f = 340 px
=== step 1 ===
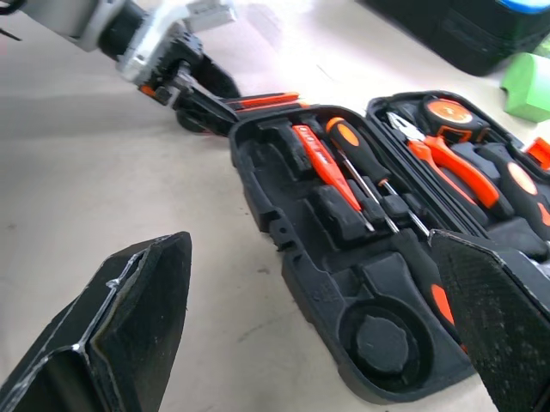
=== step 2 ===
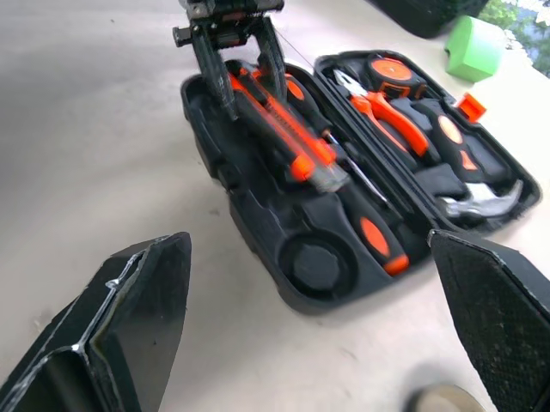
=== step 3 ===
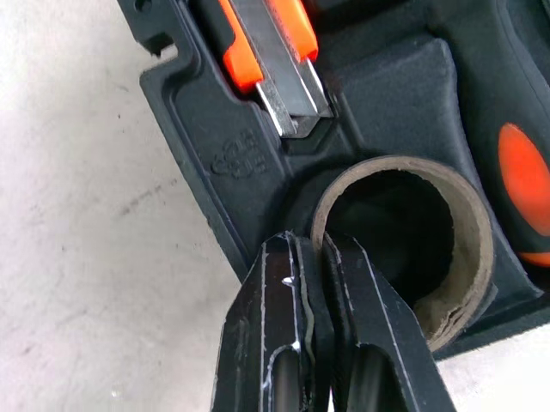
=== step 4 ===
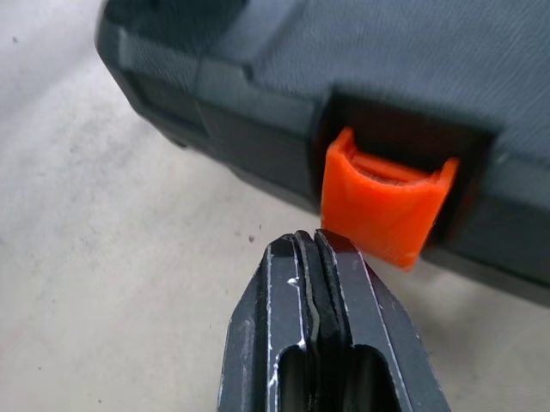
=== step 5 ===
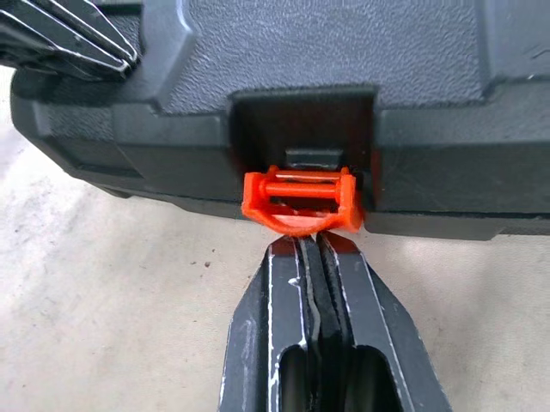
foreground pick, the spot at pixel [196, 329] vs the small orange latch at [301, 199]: The small orange latch at [301, 199].
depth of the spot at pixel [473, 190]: 7.8 cm.
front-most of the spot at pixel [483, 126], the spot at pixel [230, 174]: The spot at pixel [483, 126].
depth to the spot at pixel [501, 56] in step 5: 6.6 cm.
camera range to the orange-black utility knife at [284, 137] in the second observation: 25.7 cm.
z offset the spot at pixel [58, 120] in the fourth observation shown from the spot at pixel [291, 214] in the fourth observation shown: 5.2 cm.
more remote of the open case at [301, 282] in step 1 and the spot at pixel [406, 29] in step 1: The spot at pixel [406, 29] in step 1.
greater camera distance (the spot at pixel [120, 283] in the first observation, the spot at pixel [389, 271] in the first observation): The spot at pixel [389, 271] in the first observation.
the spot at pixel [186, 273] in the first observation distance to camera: 9.6 cm.
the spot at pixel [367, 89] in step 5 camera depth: 7.4 cm.
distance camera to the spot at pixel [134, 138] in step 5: 9.7 cm.
